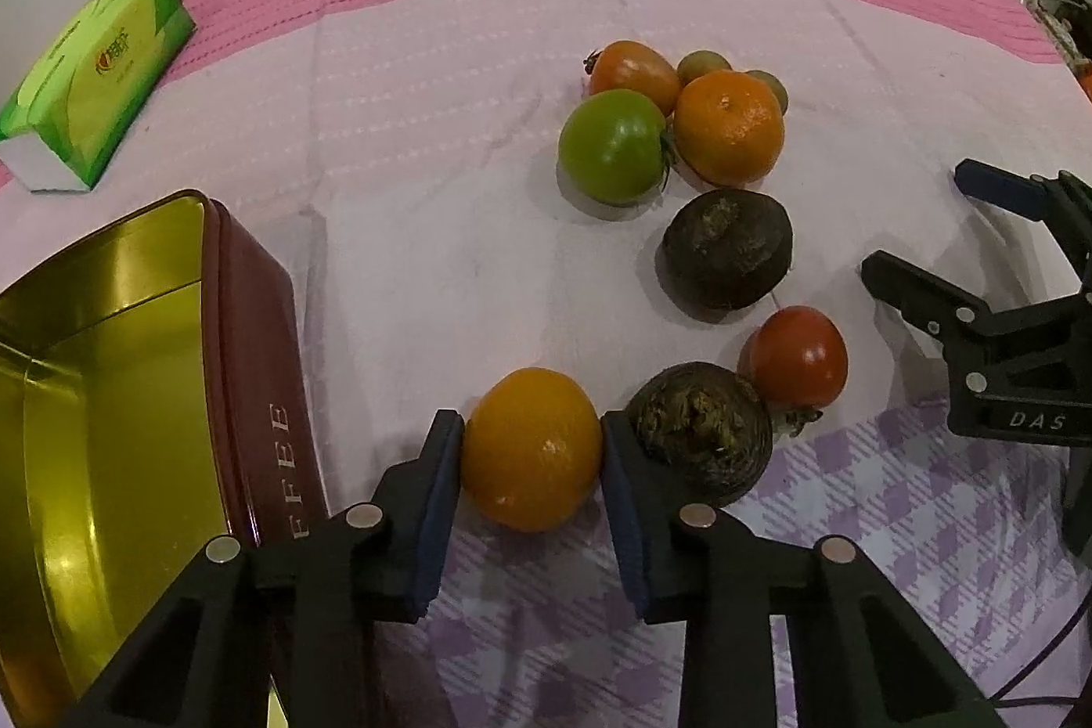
### Turned a quarter turn clockwise, would the red tomato at (x=798, y=357) sit above the small yellow-orange fruit at (x=533, y=447) in the picture?
a) yes b) no
b

### In a top-to-bottom list of what's in the photo, would the orange tomato at (x=631, y=71) be placed ahead of the dark wrinkled fruit at (x=701, y=431)?
a) yes b) no
a

### Starting at the red tomato at (x=798, y=357) in the picture, which direction, right or left, leads horizontally to the small yellow-orange fruit at (x=533, y=447)?
a) left b) right
a

